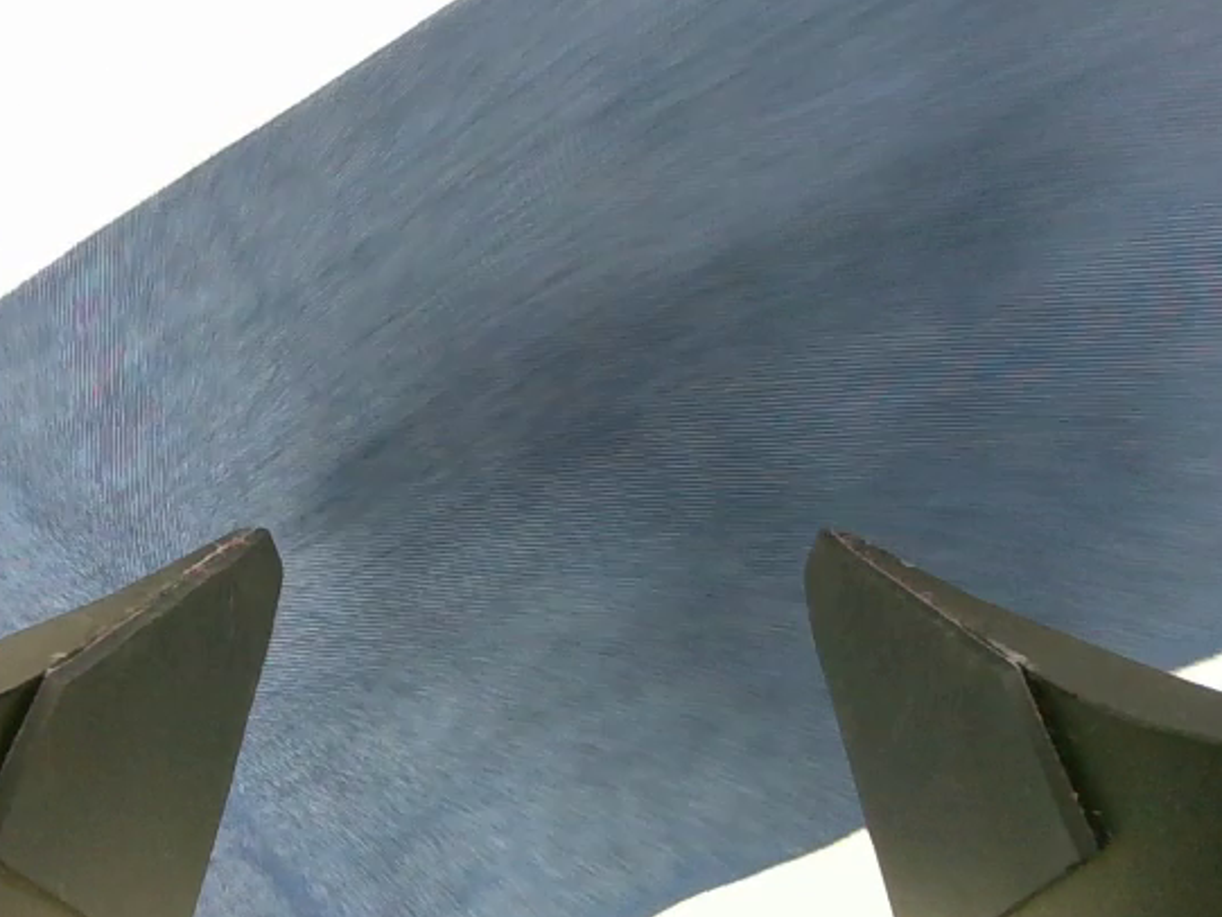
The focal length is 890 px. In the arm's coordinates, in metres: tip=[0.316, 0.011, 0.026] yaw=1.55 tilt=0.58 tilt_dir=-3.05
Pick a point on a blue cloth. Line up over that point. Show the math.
Blue cloth: pixel (782, 215)
Going straight down, the gripper lands at: (548, 498)
Gap right in the image: about 0.041 m
Gap up in the image: about 0.053 m
Image right, in the arm's axes = (cos(yaw), sin(yaw)) = (cos(1.55), sin(1.55)) = (0.021, 1.000)
Image up, in the arm's axes = (-sin(yaw), cos(yaw)) = (-1.000, 0.021)
Move = gap right * image right + gap up * image up = 0.041 * (0.021, 1.000) + 0.053 * (-1.000, 0.021) = (-0.052, 0.042) m
New position = tip + move = (0.316, 0.011) + (-0.052, 0.042) = (0.264, 0.053) m
Length of the move = sqrt((-0.052)^2 + 0.042^2) = 0.067 m
Lined up to begin with (within 0.02 m)? 0.067 >= 0.02, so no
